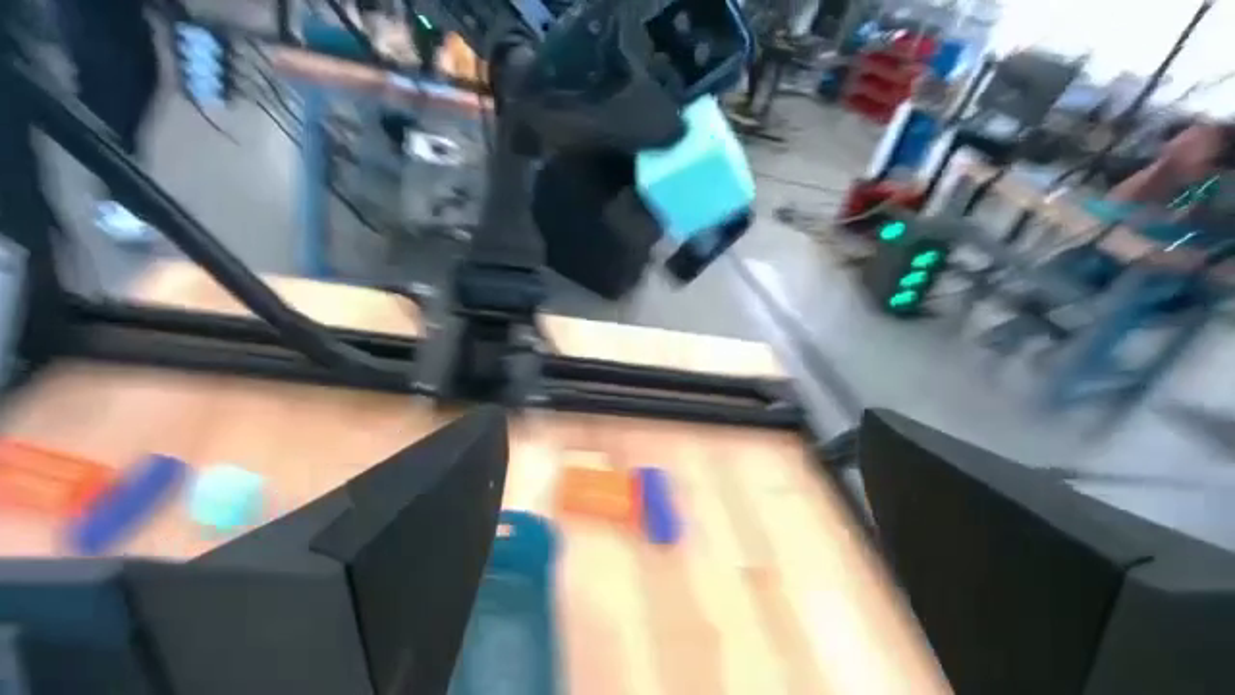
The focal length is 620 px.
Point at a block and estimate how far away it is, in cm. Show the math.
Pixel: (228, 489)
Edges: (225, 464), (225, 529)
Apparent size = 529 − 464 = 65 px
True size ≈ 4.5 cm
Depth = focal length × true size / apparent size = 620 × 4.5 / 65 = 42.9 cm
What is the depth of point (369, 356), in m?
0.592
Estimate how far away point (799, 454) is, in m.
0.675
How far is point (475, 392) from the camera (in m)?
0.594
